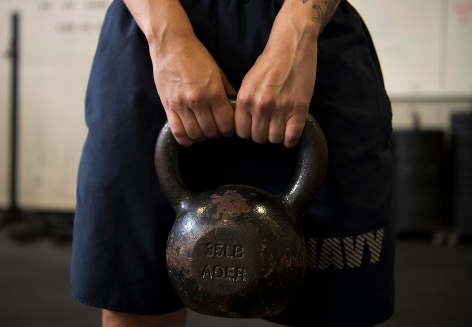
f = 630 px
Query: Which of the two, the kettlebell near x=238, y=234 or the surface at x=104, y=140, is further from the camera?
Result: surface at x=104, y=140
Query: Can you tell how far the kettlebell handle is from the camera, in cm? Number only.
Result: 72.7
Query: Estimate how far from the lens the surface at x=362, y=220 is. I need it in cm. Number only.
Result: 79.3
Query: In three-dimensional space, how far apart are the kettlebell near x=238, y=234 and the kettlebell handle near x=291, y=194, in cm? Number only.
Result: 8.8
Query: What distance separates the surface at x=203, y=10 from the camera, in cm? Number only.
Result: 79.5
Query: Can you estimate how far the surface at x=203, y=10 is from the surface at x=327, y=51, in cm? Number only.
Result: 16.4
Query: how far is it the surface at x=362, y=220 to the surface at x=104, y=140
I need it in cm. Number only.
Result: 34.0
